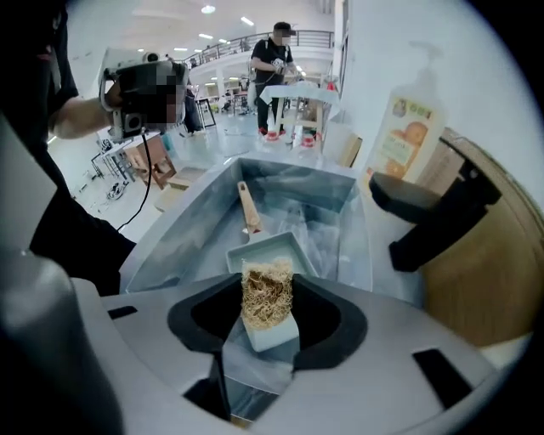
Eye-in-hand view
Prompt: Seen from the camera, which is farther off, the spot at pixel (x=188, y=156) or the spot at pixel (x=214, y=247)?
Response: The spot at pixel (x=188, y=156)

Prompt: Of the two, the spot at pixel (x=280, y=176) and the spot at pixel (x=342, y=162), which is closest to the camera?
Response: The spot at pixel (x=280, y=176)

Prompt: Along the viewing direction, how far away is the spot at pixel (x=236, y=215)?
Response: 0.375 m

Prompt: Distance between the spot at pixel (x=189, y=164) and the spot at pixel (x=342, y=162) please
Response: 2.052 m

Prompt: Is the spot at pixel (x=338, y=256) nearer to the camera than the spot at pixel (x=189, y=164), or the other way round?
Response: The spot at pixel (x=338, y=256)

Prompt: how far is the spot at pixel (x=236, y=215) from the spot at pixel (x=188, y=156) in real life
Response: 2.256 m

